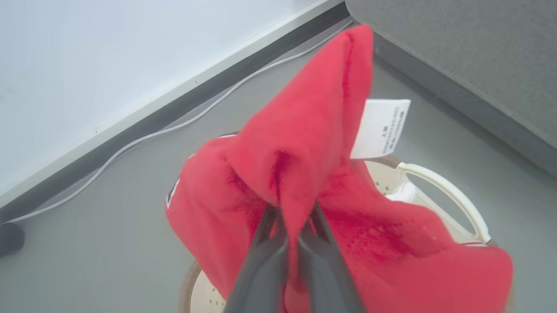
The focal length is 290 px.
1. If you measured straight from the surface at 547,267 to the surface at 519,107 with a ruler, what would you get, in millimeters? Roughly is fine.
Roughly 247 millimeters.
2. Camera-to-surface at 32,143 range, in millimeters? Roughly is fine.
I'd say 532 millimeters.
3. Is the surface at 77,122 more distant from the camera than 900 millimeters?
No
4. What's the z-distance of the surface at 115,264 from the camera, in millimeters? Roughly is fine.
It's about 492 millimeters away.
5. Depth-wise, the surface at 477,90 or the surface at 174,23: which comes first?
The closer one is the surface at 477,90.
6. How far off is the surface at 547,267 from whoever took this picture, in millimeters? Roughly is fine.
Roughly 362 millimeters from the viewpoint.
